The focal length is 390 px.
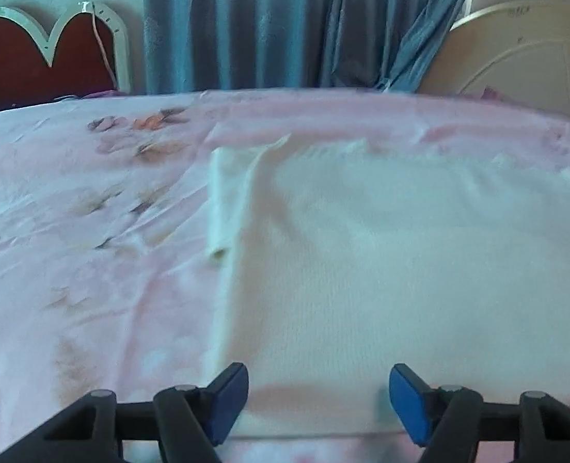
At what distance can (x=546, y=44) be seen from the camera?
132.6cm

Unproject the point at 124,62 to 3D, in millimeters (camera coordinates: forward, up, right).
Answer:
(1443, 742, -696)

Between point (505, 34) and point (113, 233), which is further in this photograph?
point (505, 34)

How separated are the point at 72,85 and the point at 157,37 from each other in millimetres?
455

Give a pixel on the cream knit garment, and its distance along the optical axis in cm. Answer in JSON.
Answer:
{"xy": [434, 266], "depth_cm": 22.7}

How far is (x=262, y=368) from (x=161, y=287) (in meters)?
0.08

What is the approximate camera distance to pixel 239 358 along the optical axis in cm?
17.2

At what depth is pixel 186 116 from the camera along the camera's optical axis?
424mm

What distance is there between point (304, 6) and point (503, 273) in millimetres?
1403

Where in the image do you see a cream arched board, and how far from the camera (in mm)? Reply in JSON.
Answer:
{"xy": [564, 60], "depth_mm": 1349}

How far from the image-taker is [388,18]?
1350mm

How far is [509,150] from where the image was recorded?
1.345 feet

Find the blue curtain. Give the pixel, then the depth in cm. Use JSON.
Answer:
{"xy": [305, 8], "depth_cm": 130.5}

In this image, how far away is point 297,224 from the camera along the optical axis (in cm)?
26.0

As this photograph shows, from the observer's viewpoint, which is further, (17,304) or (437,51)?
(437,51)

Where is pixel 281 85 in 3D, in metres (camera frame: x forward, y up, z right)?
(1.518, 0.605, -0.023)

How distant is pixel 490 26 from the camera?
1.32 m

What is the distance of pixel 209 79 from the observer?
4.842 ft

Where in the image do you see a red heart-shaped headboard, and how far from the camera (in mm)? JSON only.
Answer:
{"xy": [37, 60], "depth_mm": 1362}

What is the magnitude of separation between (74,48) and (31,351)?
1.68 metres
